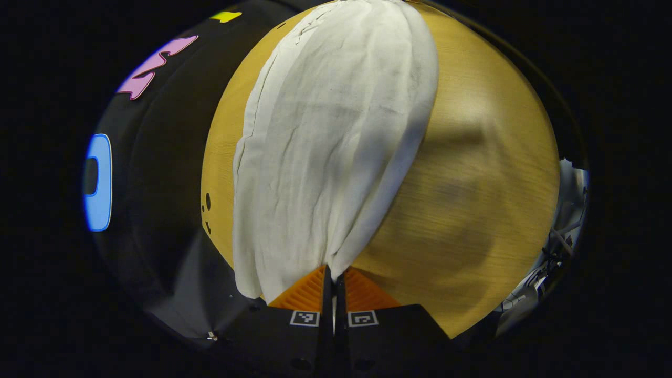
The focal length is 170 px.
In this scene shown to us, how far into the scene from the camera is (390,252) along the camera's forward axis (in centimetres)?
11.5

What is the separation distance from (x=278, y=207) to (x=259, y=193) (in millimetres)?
36

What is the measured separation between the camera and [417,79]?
0.088 meters

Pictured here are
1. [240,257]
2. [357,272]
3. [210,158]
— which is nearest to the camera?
[357,272]

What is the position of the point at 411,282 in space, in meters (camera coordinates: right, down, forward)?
(0.060, 0.081, 0.105)

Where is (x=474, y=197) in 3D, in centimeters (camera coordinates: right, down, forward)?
(9.1, 0.4, 8.2)

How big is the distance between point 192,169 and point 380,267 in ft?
2.002

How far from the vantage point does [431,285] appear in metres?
0.096

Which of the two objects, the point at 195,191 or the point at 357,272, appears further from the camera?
the point at 195,191

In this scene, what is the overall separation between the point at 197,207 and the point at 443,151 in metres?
0.678

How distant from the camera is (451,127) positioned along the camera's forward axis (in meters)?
0.086

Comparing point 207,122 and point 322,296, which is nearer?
point 322,296

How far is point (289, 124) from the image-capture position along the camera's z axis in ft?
0.506

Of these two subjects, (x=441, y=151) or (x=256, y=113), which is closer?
(x=441, y=151)

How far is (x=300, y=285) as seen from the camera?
0.336 ft

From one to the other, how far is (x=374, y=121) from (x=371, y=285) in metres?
0.134

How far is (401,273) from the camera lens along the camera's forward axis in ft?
0.361

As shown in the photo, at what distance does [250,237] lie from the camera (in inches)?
7.71

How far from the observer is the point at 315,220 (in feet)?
0.478

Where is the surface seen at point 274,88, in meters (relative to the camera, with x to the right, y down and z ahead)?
(-0.097, -0.186, 0.205)

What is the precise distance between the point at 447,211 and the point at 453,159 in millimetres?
39

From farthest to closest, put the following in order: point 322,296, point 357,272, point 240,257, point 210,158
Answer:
1. point 210,158
2. point 240,257
3. point 357,272
4. point 322,296

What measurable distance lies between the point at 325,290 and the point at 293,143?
0.476 ft
